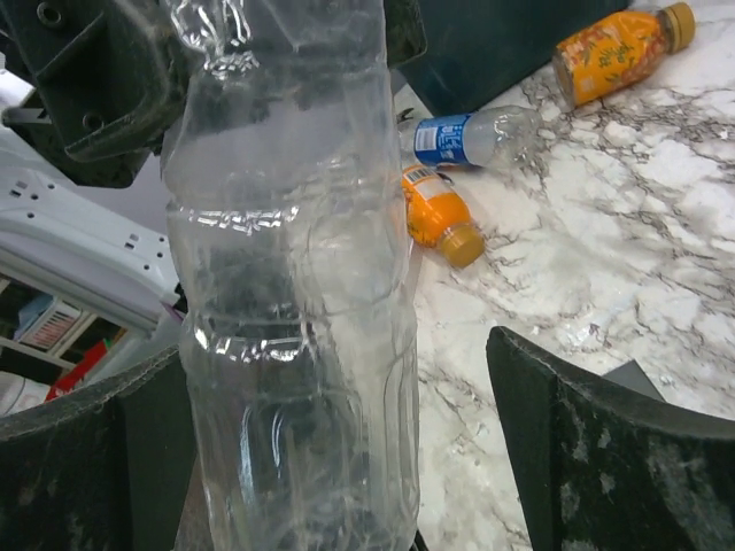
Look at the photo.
Query: Viewing the camera frame through a mirror by mistake, on which side of the gripper would the orange juice bottle near column 616, row 52 seem to be, left or right?
Result: left
Query: Were the photo reflected across its vertical midline, where would the orange juice bottle near column 616, row 52 end up, right or left?
Result: left
Query: If the small orange bottle near column 440, row 220 were slid left in the camera's view with the gripper held still, would the two get closer?
Result: yes
Query: If each object's y is its pixel distance from the top edge of the image, which is nearer zero, the small orange bottle near column 440, row 220 or the orange juice bottle near column 616, row 52?
Result: the orange juice bottle
